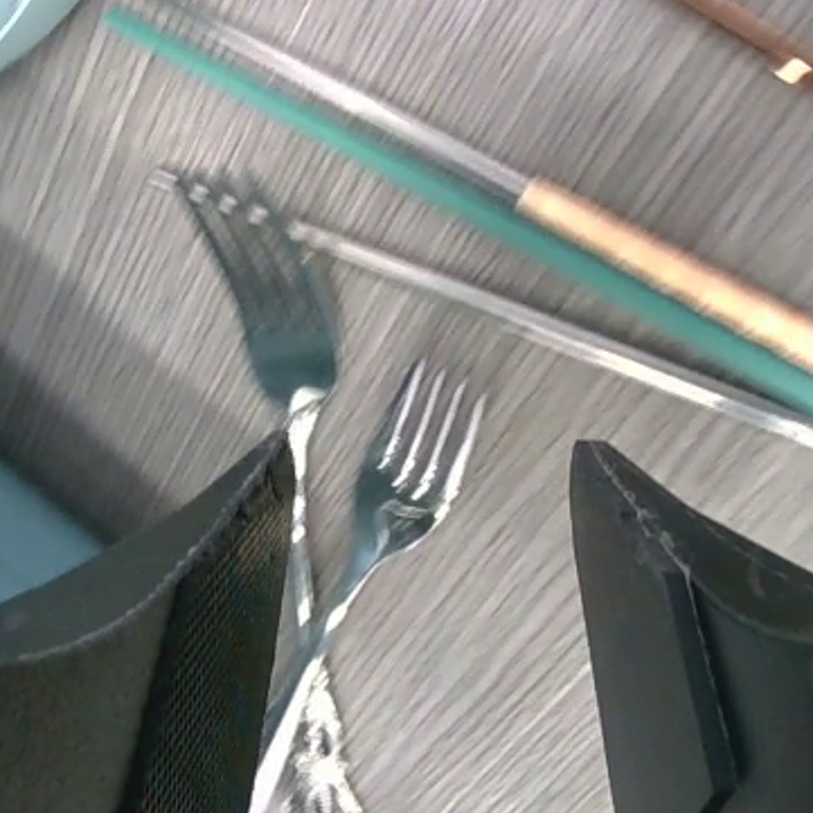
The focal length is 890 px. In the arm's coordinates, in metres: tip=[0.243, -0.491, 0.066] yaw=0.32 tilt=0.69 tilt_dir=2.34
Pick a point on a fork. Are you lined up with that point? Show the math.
Fork: pixel (411, 474)
Spot straight below the gripper: (524, 337)
Offset right in the picture ≈ -0.028 m
Offset up in the picture ≈ -0.037 m
Picture right, in the arm's axes = (cos(yaw), sin(yaw)) = (cos(0.32), sin(0.32)) = (0.949, 0.315)
Picture up, in the arm's axes = (-sin(yaw), cos(yaw)) = (-0.315, 0.949)
Move = offset right × picture right + offset up × picture up = -0.028 × (0.949, 0.315) + (-0.037) × (-0.315, 0.949) = (-0.015, -0.044) m
Goal = tip + move = (0.243, -0.491) + (-0.015, -0.044) = (0.228, -0.535) m
Length of the move = √((-0.015)² + (-0.044)²) = 0.046 m
Lined up (within 0.02 m)? 0.046 ≥ 0.02, so no
